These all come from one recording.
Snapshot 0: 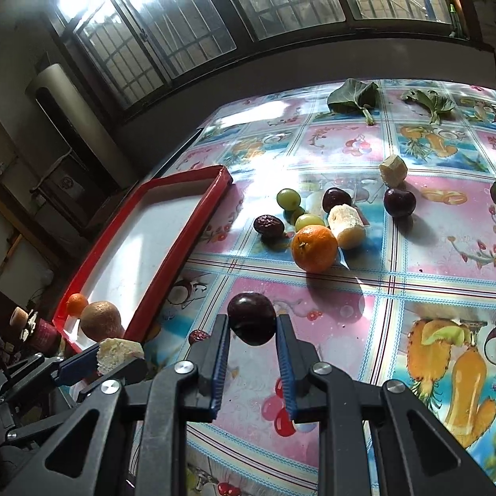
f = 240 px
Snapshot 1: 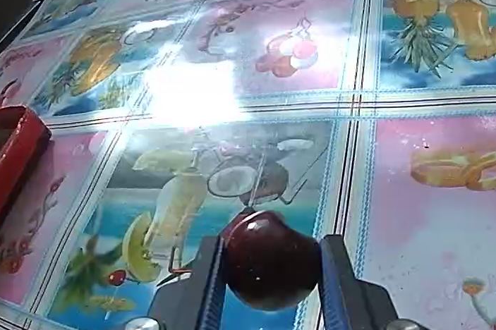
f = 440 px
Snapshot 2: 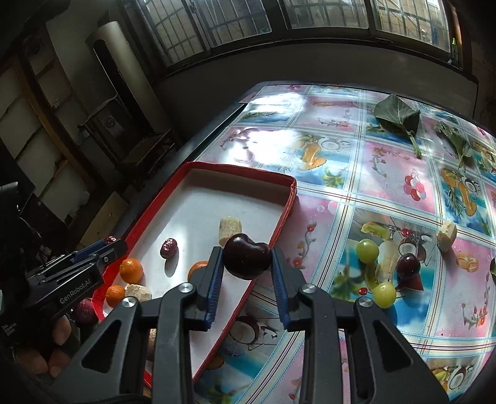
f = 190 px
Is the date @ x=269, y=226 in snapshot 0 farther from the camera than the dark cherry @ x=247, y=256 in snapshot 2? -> Yes.
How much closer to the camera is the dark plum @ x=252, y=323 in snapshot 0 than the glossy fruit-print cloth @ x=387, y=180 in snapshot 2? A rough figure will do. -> 4 inches.
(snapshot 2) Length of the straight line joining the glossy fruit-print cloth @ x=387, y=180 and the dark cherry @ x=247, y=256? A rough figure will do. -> About 9 inches.
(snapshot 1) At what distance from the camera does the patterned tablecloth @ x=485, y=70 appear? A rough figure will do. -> About 8 inches.
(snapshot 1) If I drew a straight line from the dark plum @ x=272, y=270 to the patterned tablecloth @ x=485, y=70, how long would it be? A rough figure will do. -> About 7 inches.
